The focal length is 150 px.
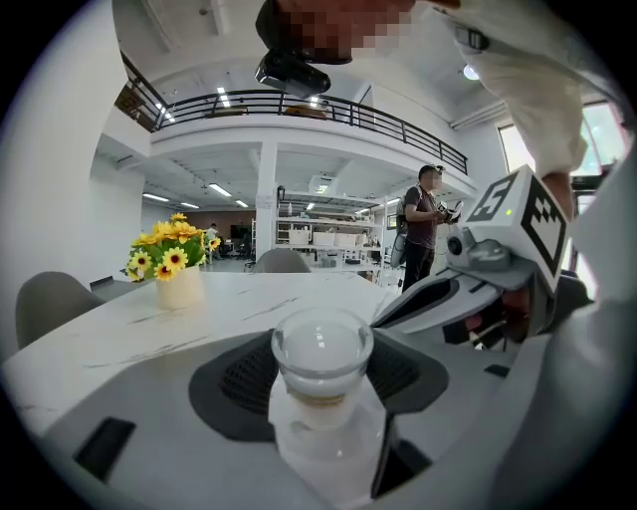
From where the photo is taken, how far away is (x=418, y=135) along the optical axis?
257.3cm

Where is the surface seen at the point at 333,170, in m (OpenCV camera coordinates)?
(0.349, -2.100, 3.443)

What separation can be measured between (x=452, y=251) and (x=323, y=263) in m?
2.567

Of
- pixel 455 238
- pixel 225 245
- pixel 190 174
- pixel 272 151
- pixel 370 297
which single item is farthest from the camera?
pixel 225 245

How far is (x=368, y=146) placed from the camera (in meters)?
2.224

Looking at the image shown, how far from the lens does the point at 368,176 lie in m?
3.542

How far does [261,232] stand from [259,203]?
0.433m

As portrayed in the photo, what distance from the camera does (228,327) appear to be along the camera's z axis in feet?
0.647

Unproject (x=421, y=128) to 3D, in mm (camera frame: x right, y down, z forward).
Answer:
(2438, -3036, 2561)

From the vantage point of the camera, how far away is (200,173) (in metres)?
3.250

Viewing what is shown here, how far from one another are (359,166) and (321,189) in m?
1.368

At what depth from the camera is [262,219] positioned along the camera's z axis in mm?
2114

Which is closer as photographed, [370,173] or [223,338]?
[223,338]

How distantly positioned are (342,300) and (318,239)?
2161 millimetres

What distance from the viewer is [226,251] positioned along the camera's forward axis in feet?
19.047

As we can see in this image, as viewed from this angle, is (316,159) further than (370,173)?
No

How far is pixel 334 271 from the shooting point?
99.79 inches
